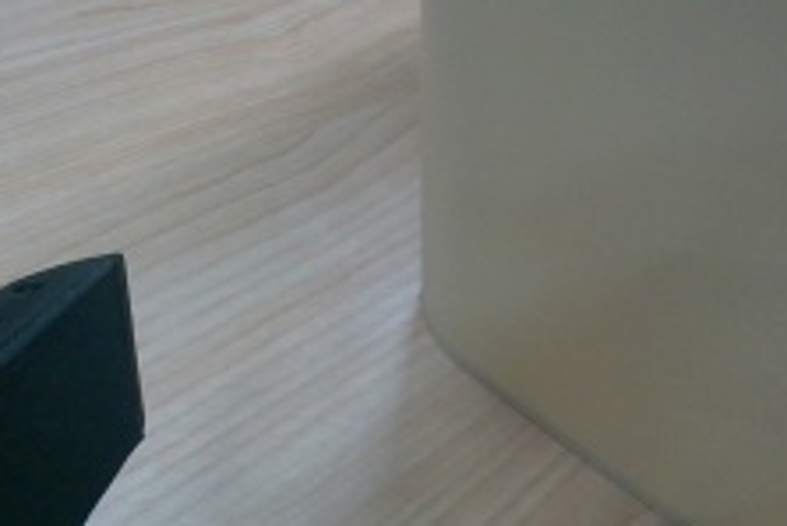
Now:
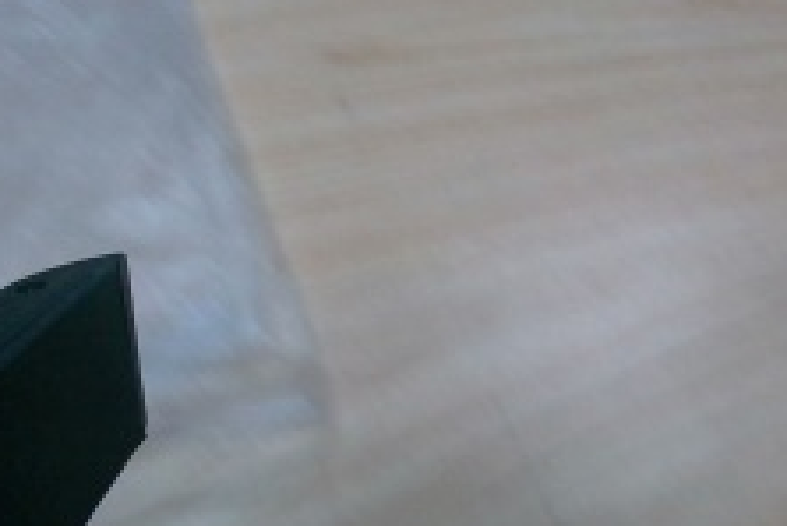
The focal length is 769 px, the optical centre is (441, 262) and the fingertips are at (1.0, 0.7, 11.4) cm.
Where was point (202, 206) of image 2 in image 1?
out of view
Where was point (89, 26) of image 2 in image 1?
out of view
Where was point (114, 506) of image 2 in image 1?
out of view
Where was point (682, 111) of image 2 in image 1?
[42, 112]
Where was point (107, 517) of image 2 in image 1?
out of view
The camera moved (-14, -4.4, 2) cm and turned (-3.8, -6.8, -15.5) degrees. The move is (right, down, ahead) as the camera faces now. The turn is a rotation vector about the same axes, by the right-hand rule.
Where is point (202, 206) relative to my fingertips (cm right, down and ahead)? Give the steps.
In image 1: out of view, so can't triangulate
Depth ≈ 17.2 cm
Right of the camera = (x − centre x) × depth / focal length = (202 − 441) × 17.2 / 769 = -5.3 cm
Down from the camera = (y − centre y) × depth / focal length = (206 − 262) × 17.2 / 769 = -1.3 cm
Offset = (right, down, depth) − fingertips = (-5.3, -1.3, 17.2) − (1.0, 0.7, 11.4) = (-6.3, -2.0, 5.8) cm
Would the fingertips close on that exact spot? no
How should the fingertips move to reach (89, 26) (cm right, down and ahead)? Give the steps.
In image 1: out of view, so can't triangulate
Depth ≈ 20.0 cm
Right of the camera = (x − centre x) × depth / focal length = (89 − 441) × 20.0 / 769 = -9.2 cm
Down from the camera = (y − centre y) × depth / focal length = (26 − 262) × 20.0 / 769 = -6.1 cm
Offset = (right, down, depth) − fingertips = (-9.2, -6.1, 20.0) − (1.0, 0.7, 11.4) = (-10.2, -6.8, 8.6) cm
Would the fingertips close on that exact spot? no
